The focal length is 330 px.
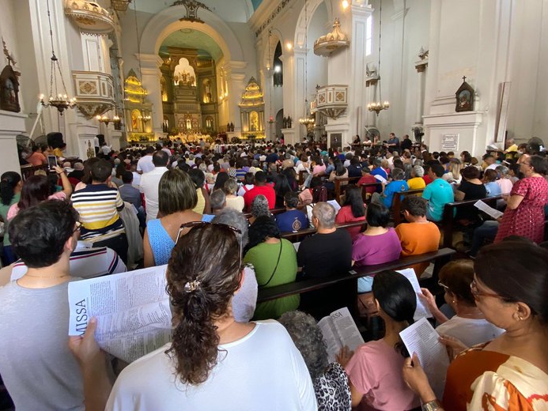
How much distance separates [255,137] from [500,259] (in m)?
22.8

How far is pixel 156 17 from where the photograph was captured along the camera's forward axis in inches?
800

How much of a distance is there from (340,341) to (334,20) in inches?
533

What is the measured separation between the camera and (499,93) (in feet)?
26.9

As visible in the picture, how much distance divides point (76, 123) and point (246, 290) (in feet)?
31.5

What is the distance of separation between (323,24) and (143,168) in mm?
15677

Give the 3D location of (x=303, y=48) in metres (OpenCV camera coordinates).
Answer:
(1.56, -8.34, 17.55)

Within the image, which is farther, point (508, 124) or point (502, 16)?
point (508, 124)

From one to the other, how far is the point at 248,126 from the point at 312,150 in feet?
38.3

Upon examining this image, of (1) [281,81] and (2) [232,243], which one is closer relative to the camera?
(2) [232,243]

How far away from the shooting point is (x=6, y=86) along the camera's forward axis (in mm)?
4437

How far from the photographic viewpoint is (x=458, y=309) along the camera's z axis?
1.58 metres

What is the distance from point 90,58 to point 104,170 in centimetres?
1057

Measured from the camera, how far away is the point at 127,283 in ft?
3.85

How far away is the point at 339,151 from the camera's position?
521 inches

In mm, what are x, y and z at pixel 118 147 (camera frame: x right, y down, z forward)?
(-7738, -2888, 16380)

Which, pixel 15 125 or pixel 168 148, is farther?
pixel 168 148

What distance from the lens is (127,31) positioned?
20141 mm

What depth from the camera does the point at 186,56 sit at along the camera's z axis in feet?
91.1

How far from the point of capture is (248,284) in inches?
66.1

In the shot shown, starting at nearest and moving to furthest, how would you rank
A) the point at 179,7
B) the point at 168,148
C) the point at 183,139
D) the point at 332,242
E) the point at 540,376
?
the point at 540,376, the point at 332,242, the point at 168,148, the point at 179,7, the point at 183,139

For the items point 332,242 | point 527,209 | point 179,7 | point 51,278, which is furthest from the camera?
point 179,7

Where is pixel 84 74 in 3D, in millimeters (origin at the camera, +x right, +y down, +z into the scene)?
(-5082, -3505, 8826)
